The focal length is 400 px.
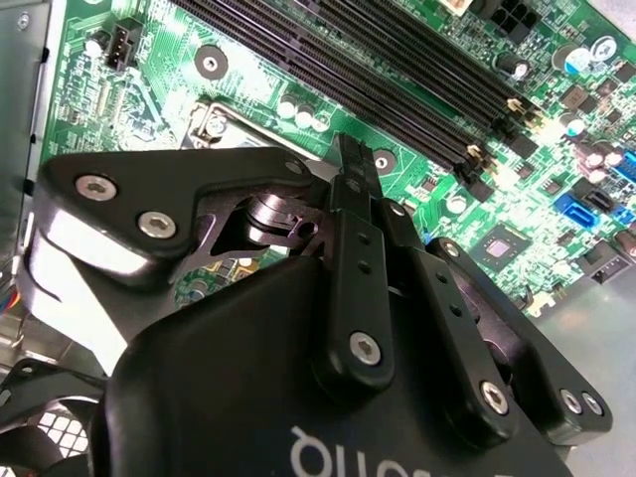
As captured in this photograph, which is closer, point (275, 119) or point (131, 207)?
point (131, 207)

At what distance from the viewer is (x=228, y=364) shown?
0.204ft

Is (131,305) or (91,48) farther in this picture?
(91,48)

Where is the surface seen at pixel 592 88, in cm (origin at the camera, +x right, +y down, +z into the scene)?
(10.0, -5.3, 14.0)

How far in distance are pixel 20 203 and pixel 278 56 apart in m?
0.15

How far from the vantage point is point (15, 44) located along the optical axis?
133 mm

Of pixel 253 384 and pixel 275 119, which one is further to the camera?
pixel 275 119

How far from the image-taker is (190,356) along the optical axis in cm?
6.0

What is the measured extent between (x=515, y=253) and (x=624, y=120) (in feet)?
0.23

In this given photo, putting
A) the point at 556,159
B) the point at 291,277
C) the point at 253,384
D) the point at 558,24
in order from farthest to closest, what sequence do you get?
the point at 556,159 → the point at 558,24 → the point at 291,277 → the point at 253,384

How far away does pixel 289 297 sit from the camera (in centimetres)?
8.1

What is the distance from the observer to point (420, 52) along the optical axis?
13.2 cm

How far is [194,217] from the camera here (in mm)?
82

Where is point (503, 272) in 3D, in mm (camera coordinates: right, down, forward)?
(92, 18, 193)

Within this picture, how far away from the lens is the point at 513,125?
0.14m

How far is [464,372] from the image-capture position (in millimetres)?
75

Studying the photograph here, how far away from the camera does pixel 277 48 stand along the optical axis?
13.3cm

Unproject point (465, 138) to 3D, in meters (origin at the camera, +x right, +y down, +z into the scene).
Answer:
(0.057, -0.037, 0.149)

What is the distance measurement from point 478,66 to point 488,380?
106 millimetres

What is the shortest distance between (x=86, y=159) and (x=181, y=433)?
0.06m

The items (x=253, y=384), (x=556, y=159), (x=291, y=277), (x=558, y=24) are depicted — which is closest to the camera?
(x=253, y=384)

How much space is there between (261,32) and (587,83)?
11.6cm

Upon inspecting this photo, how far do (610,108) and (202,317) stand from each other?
16.1cm
